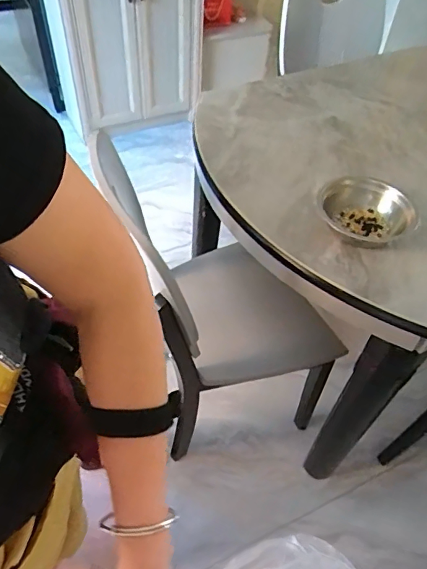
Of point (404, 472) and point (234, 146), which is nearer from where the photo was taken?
point (234, 146)

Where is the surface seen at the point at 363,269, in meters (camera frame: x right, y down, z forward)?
(0.262, -0.025, 0.804)

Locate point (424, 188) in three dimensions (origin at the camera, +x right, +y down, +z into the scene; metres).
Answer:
(0.477, -0.216, 1.054)

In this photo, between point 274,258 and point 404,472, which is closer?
point 274,258

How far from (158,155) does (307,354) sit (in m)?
1.539

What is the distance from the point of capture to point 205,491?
1.242 meters

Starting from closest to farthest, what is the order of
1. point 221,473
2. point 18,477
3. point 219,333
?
point 18,477, point 219,333, point 221,473

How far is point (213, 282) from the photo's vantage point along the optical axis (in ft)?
4.006

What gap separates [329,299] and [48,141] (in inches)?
25.14

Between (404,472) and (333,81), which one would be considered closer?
(333,81)

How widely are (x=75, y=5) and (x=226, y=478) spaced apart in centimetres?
187.2

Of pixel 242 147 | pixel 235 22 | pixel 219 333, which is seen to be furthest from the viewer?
pixel 235 22

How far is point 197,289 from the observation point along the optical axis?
1218 mm

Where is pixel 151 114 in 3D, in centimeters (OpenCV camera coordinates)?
(-29.8, -82.1, 223.8)

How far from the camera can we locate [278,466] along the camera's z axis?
4.316 feet

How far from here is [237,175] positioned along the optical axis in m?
0.957

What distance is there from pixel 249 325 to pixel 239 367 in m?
0.114

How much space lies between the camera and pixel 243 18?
7.037 feet

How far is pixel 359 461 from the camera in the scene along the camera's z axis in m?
1.405

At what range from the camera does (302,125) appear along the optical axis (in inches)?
44.13

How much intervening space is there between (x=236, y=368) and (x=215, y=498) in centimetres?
41.6

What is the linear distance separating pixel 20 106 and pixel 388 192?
78.4 cm

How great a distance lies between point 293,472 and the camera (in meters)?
1.306
